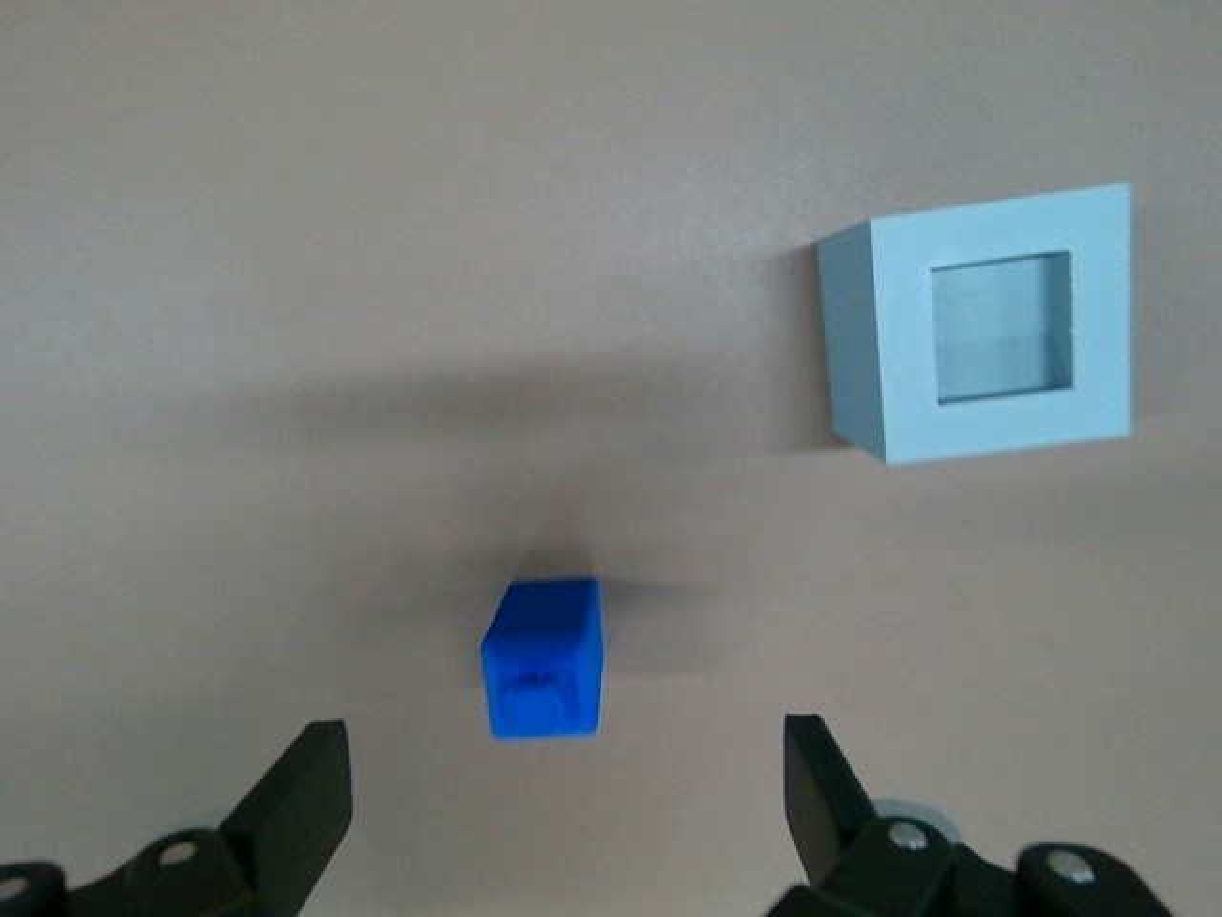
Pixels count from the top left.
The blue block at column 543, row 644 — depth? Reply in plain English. That's 11.9 inches.
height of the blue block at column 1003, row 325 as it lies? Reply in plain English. It stands 3.2 inches high.
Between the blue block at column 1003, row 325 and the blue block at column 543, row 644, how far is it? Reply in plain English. Approximately 8.6 inches.
